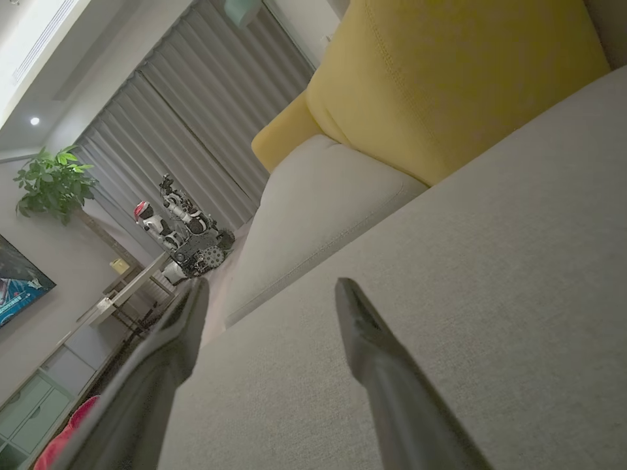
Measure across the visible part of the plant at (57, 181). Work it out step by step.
Real size ≈ 71.9 cm
Opposite edges: (25, 215), (76, 163)
Size in pixels = √((76 − 25)² + (215 − 163)²) = 73 px
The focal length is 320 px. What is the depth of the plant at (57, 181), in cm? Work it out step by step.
Distance = focal length × real size ÷ size in pixels = 320 × 71.9 ÷ 73 = 315.2 cm
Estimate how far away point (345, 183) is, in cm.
85.7
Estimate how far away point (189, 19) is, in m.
3.248
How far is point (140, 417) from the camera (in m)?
0.065
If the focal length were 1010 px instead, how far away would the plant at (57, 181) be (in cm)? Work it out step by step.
Distance = focal length × real size ÷ size in pixels = 1010 × 71.9 ÷ 73 = 994.8 cm
